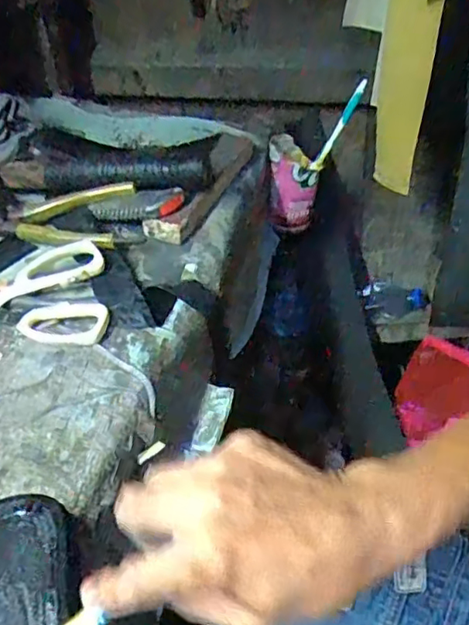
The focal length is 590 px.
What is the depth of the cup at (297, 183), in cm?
74.0
